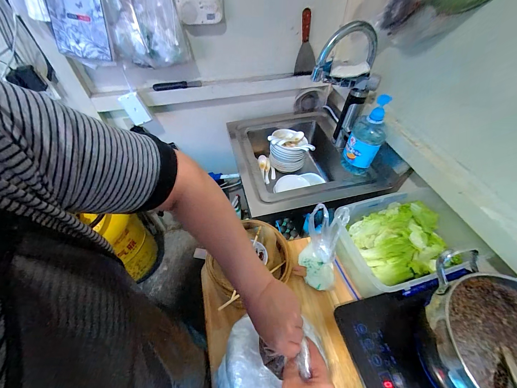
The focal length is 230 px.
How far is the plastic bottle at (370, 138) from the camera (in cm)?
71.1
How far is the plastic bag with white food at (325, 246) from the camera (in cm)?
54.6
